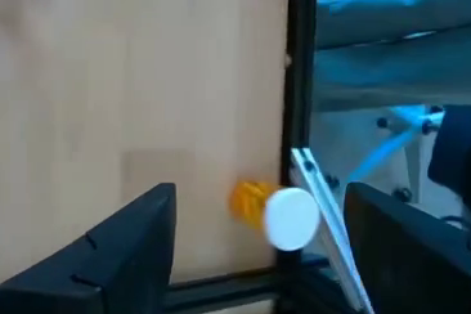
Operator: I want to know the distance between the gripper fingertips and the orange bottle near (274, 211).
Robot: ~7.6 inches
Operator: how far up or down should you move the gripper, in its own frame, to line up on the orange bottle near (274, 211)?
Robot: down: 3.9 inches
